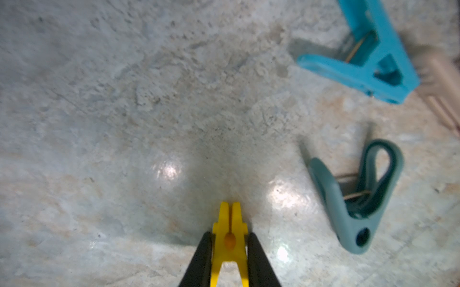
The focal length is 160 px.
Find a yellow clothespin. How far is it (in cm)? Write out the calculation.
Position in the image: (229, 229)
Opposite edges: (214, 244), (245, 244)
Size in the image = 245 - 214 = 31 px
Real size ≈ 1.5 cm
Depth = focal length × real size / size in the image = 160 × 1.5 / 31 = 7.7 cm
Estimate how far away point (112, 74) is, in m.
0.069
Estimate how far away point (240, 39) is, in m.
0.065
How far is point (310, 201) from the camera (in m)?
0.088
